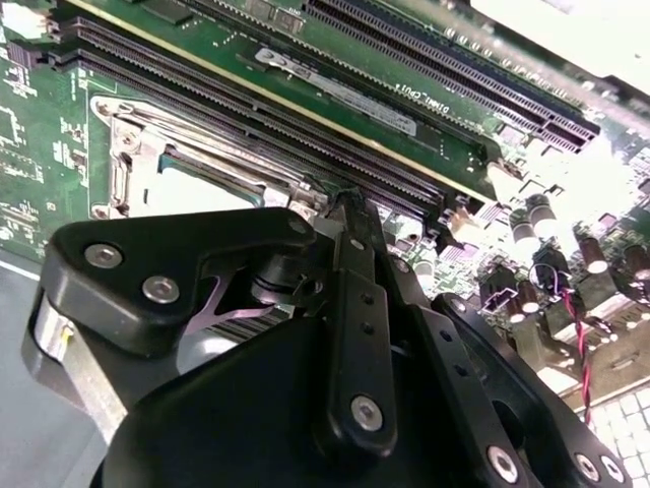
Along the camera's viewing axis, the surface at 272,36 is 12 cm out.
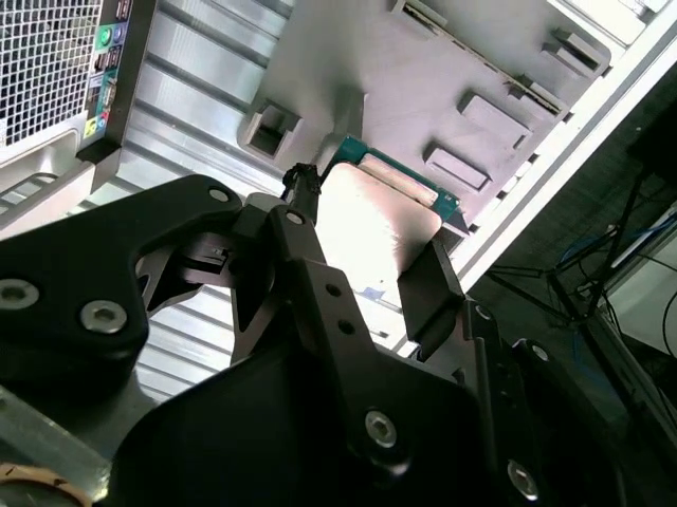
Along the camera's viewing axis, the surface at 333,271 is 9 cm out.
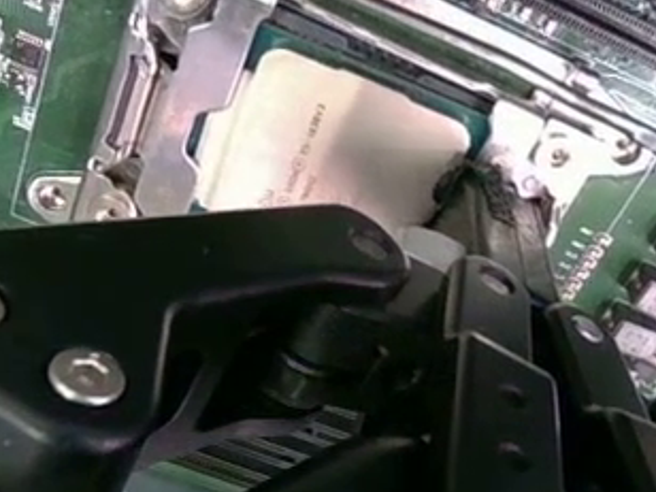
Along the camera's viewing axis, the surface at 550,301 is 13 cm out.
